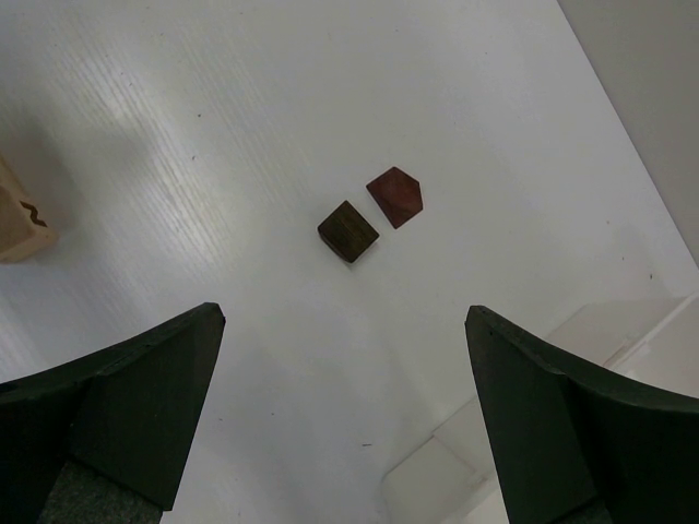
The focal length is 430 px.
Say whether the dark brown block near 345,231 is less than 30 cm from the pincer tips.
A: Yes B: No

A

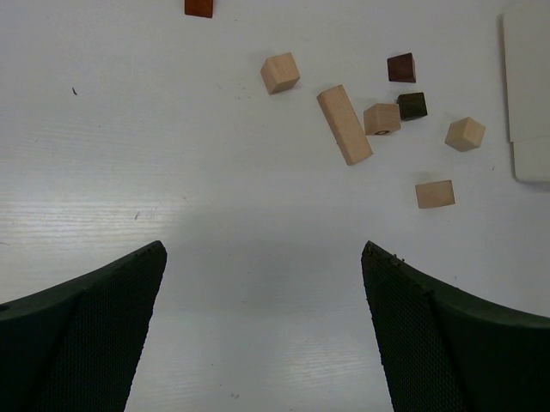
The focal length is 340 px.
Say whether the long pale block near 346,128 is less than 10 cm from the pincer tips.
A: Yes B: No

B

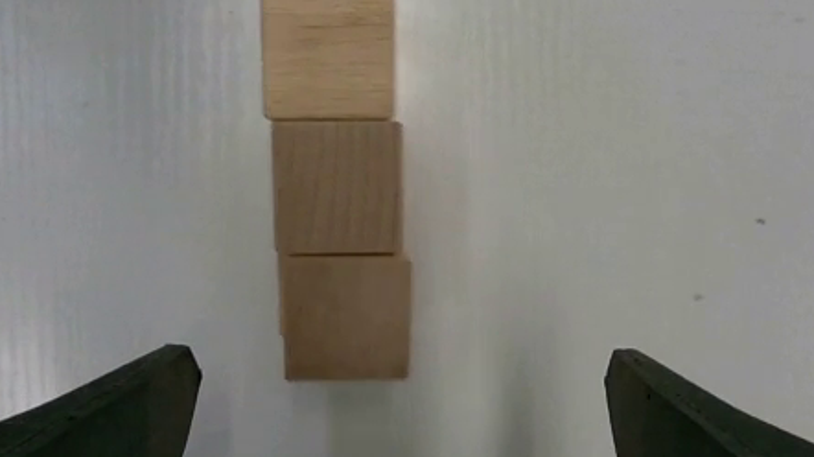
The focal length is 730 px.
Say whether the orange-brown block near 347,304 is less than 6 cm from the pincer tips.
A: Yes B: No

A

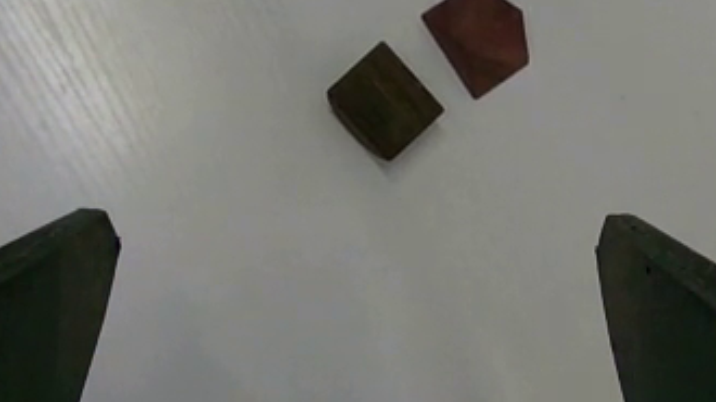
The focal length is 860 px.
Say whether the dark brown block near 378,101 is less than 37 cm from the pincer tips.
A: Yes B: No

A

